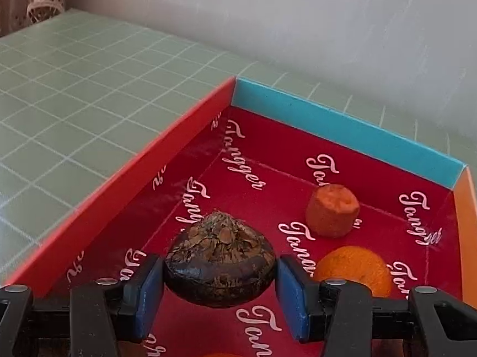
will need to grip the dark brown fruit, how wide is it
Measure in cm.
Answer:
3.4
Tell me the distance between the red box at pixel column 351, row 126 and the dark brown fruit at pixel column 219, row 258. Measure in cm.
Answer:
15.0
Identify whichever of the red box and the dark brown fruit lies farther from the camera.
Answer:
red box
